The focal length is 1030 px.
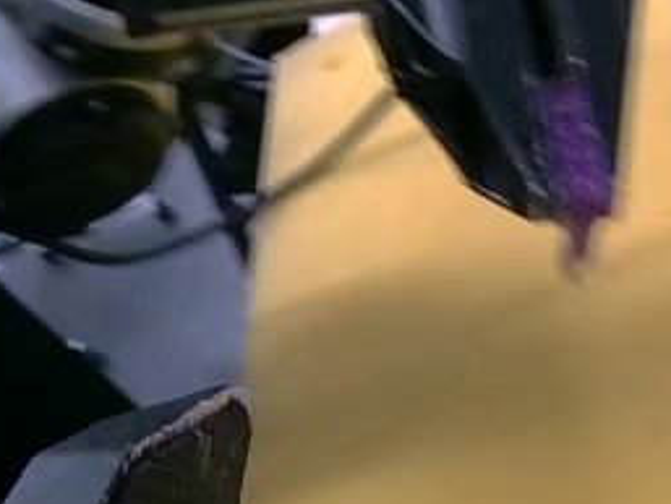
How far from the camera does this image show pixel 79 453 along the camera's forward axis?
79 mm

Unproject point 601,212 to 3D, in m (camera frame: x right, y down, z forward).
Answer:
(0.029, -0.004, 0.109)

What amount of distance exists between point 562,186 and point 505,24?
0.98 inches

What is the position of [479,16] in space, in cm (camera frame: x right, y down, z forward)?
(1.8, -2.8, 12.5)

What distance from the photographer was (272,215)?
18.69 inches

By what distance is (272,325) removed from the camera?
0.413 meters

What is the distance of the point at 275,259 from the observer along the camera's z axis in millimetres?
446

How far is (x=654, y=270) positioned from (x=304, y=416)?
0.132 meters

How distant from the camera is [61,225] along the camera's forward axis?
1.162 feet

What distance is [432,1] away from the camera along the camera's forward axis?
13.2 cm

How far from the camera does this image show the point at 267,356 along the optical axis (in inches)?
15.73

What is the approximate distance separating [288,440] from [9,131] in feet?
0.434

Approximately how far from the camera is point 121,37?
12.41 inches

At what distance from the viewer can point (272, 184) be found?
1.619ft

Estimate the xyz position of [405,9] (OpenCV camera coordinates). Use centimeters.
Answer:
(0.9, -3.1, 13.4)
